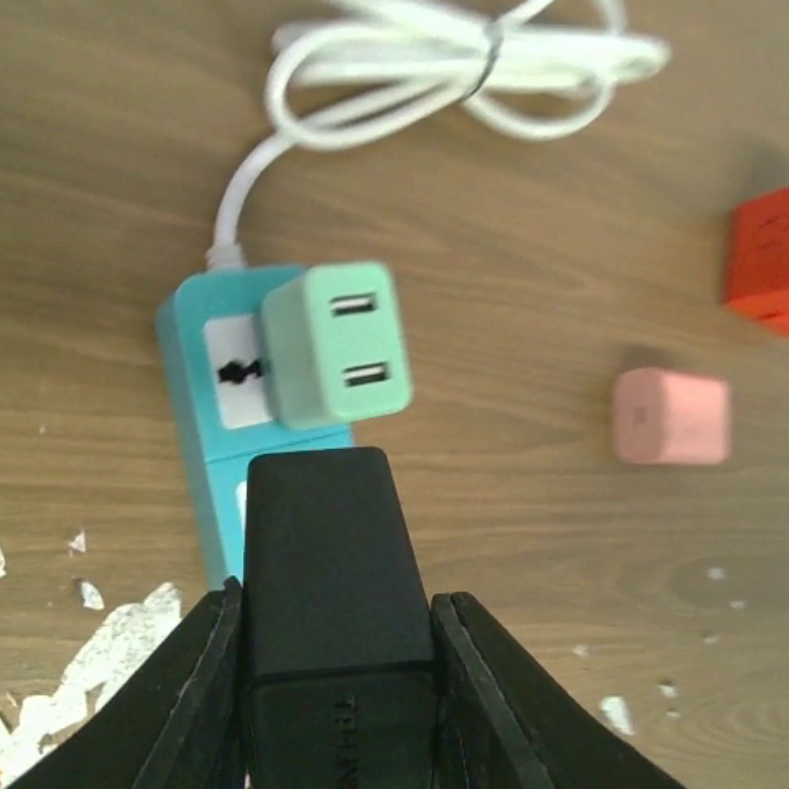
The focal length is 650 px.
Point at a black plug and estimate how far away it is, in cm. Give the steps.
Pixel: (341, 699)
Edge pixels: (245, 618), (429, 618)
Apparent span = 429 - 245 = 184 px
Actual span: about 2.4 cm
Depth = focal length * actual span / apparent span = 650 * 2.4 / 184 = 8.5 cm
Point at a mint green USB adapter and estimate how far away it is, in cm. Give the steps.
Pixel: (332, 336)
Edge pixels: (321, 265), (346, 421)
Apparent span = sqrt((346 - 321)^2 + (421 - 265)^2) = 158 px
Actual span: about 3.9 cm
Depth = focal length * actual span / apparent span = 650 * 3.9 / 158 = 16.0 cm
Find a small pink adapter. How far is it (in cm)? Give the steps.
Pixel: (669, 415)
Edge pixels: (613, 416), (729, 416)
Apparent span = 729 - 613 = 116 px
Actual span: about 5.1 cm
Depth = focal length * actual span / apparent span = 650 * 5.1 / 116 = 28.6 cm
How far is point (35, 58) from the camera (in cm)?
20.7
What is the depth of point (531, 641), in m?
0.272
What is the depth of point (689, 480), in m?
0.320
